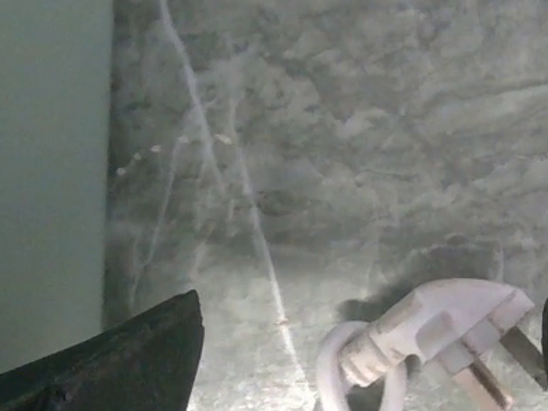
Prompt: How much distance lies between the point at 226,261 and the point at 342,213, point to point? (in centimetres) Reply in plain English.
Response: The straight-line distance between the point at 226,261 and the point at 342,213 is 3.8 centimetres.

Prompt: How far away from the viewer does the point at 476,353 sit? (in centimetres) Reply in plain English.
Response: Seen from the camera, the point at 476,353 lies at a depth of 15.2 centimetres.

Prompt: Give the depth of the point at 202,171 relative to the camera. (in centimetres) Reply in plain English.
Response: The point at 202,171 lies at roughly 18.4 centimetres from the camera.

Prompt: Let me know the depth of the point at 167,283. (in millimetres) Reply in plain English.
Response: The point at 167,283 appears at a camera distance of 193 millimetres.

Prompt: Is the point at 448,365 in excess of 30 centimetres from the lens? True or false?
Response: false

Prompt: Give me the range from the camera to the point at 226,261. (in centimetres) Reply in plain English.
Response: The point at 226,261 lies at roughly 18.6 centimetres from the camera.

